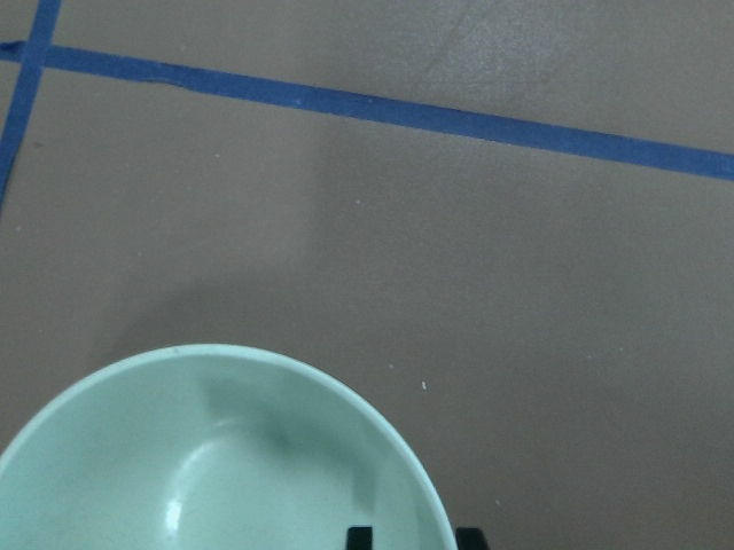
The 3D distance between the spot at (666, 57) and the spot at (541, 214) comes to 8cm.
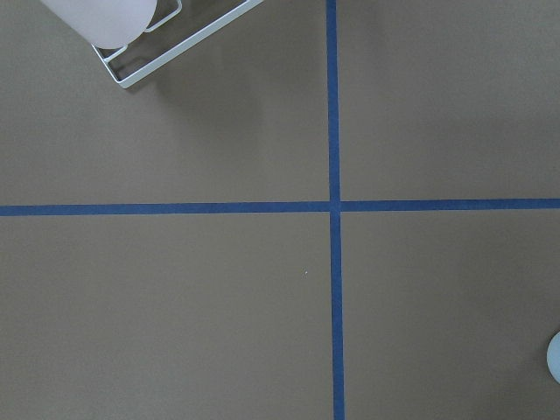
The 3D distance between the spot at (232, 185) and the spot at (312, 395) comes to 21cm.
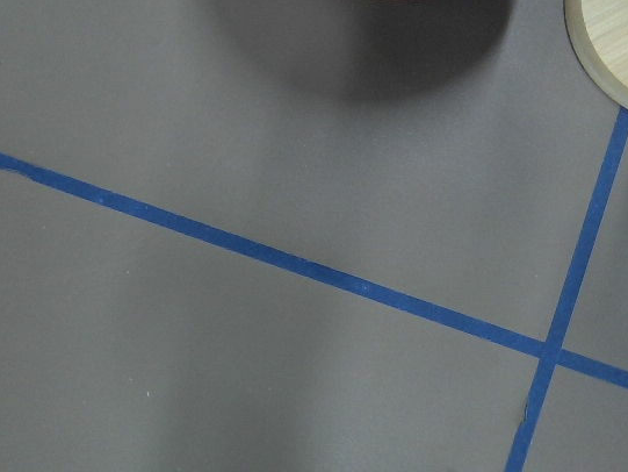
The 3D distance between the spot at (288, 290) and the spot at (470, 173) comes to 13cm.
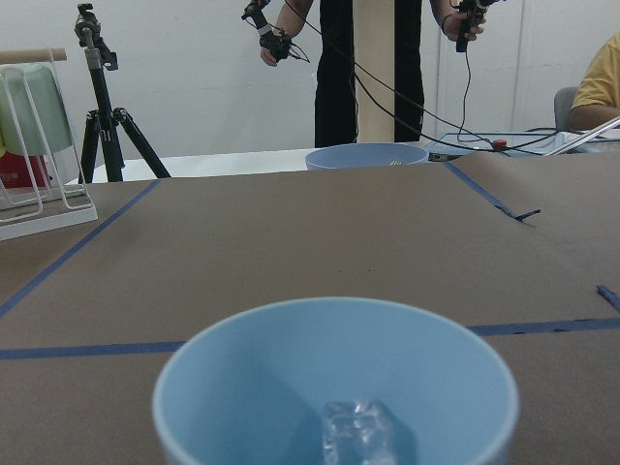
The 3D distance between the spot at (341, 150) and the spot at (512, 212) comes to 42cm.
